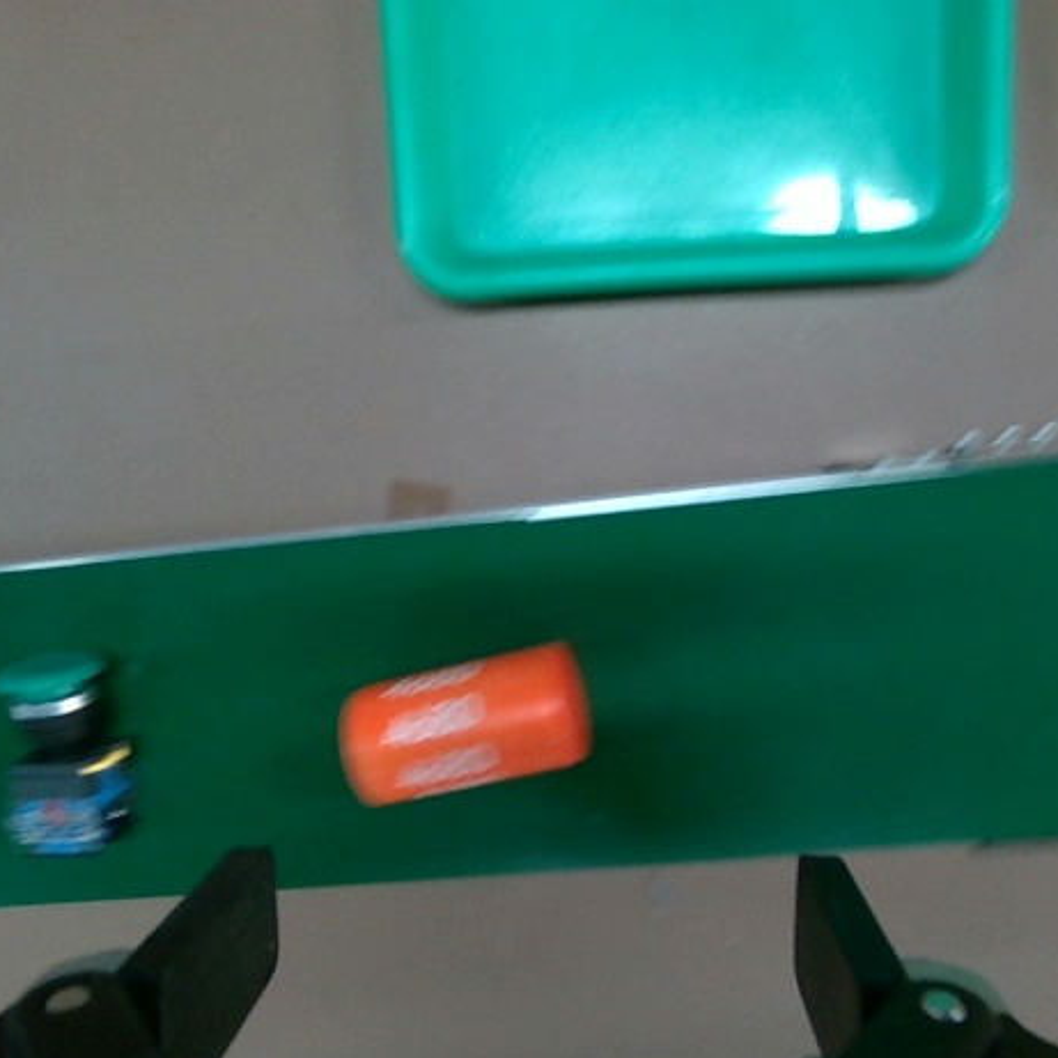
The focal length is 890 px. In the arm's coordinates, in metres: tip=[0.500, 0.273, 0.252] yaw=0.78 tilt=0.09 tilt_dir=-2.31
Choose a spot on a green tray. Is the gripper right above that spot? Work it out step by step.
Green tray: at (687, 138)
Going straight down, the gripper lands at: (613, 649)
Error right in the image ≈ 0.031 m
Error up in the image ≈ 0.212 m
Image right, in the arm's axes = (cos(yaw), sin(yaw)) = (cos(0.78), sin(0.78)) = (0.711, 0.703)
Image up, in the arm's axes = (-sin(yaw), cos(yaw)) = (-0.703, 0.711)
Move = error right × image right + error up × image up = 0.031 × (0.711, 0.703) + 0.212 × (-0.703, 0.711) = (-0.127, 0.173) m
Goal = tip + move = (0.500, 0.273) + (-0.127, 0.173) = (0.373, 0.446) m
Distance to move = √((-0.127)² + 0.173²) = 0.215 m
Lined up (within 0.02 m)? 0.215 ≥ 0.02, so no
